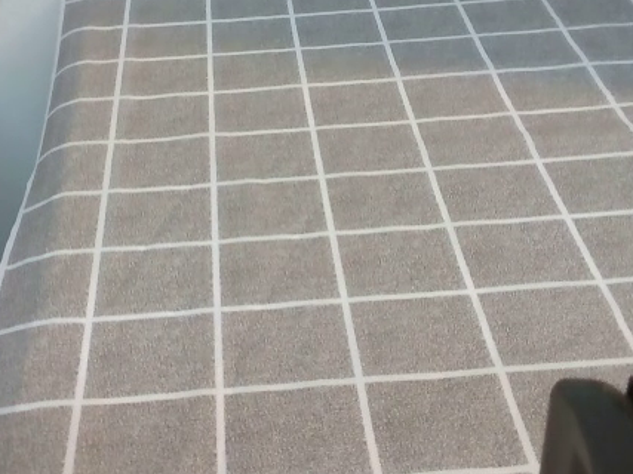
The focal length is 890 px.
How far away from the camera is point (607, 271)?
1.235 ft

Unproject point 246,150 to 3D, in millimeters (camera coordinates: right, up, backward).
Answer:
(-35, 43, -445)

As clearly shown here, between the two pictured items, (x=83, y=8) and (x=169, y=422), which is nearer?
(x=169, y=422)

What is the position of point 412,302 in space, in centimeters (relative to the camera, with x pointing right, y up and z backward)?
(3.9, -2.7, -36.4)

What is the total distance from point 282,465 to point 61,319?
0.375 feet

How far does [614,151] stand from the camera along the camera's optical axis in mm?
440

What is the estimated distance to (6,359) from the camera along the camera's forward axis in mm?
342

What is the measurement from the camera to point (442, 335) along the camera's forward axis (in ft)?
1.153

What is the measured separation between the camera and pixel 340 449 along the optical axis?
31.3cm

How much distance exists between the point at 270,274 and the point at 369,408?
0.079 meters

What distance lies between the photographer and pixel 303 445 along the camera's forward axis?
31.4 centimetres

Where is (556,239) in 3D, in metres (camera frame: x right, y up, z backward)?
(0.102, -0.001, -0.392)

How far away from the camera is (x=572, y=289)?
1.210ft

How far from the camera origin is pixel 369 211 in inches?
16.08

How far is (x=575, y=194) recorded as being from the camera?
414 mm

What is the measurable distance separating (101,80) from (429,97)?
0.594ft

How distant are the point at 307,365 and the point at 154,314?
6.7cm

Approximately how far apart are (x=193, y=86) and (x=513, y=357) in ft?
0.787

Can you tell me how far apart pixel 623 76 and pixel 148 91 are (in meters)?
0.255

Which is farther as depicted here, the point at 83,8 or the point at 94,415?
the point at 83,8

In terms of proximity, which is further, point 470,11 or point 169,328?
point 470,11
